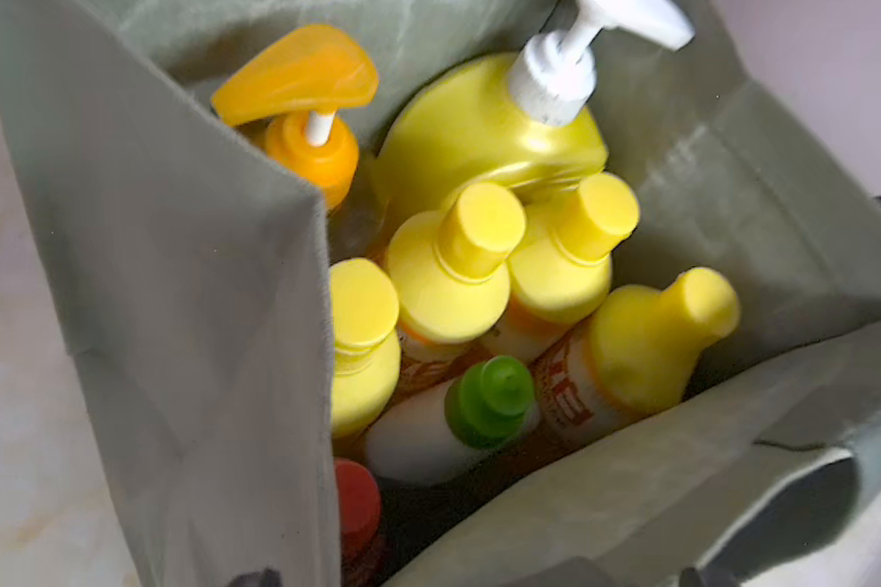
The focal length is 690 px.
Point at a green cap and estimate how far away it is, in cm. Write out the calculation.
Position in the image: (488, 398)
Edge pixels: (454, 435), (528, 369)
Span in the image = √((528 - 454)² + (435 - 369)²) = 99 px
True span ≈ 4.0 cm
Depth = focal length · true span / span in the image = 690 · 4.0 / 99 = 27.9 cm
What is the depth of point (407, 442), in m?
0.285
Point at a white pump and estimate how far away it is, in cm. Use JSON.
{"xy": [550, 81], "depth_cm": 29.5}
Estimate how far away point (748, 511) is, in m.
0.168
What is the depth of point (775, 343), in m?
0.279
